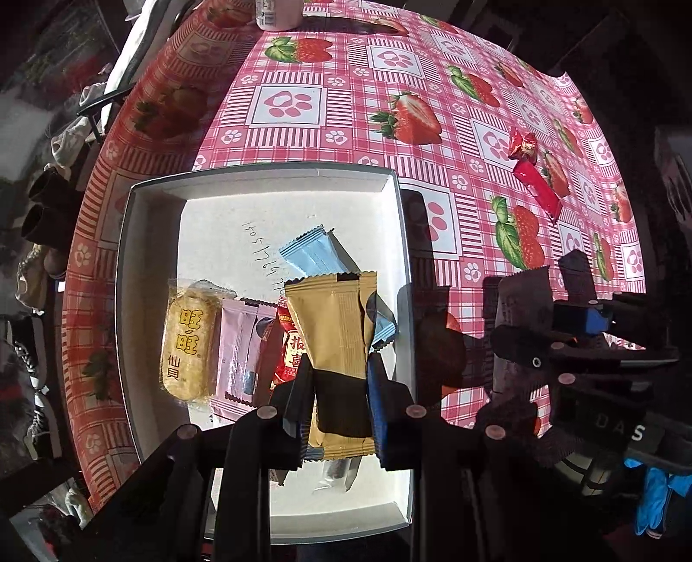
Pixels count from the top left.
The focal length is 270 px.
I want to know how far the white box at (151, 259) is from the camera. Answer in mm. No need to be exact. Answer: Approximately 177 millimeters.
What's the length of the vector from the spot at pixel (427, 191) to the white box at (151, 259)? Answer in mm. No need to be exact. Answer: Approximately 249 millimeters.
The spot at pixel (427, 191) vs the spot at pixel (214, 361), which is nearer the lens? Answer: The spot at pixel (214, 361).
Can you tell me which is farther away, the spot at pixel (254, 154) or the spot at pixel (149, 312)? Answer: The spot at pixel (254, 154).
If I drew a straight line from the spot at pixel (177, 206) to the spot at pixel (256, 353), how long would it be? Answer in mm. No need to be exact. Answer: Approximately 139 millimeters.
